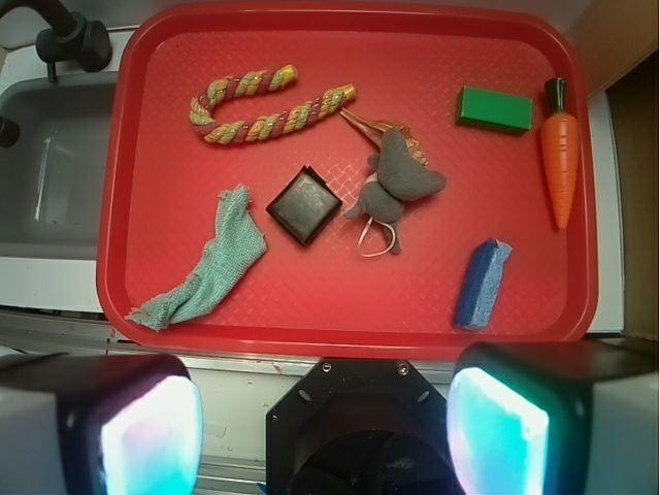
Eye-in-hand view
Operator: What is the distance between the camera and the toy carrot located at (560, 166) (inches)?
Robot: 10.5
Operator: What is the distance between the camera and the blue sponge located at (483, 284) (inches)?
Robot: 9.9
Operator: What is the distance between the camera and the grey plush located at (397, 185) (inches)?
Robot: 9.6
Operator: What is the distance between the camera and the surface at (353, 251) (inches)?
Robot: 11.1
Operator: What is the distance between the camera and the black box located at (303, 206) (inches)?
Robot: 10.3
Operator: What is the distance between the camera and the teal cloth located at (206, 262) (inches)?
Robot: 10.6
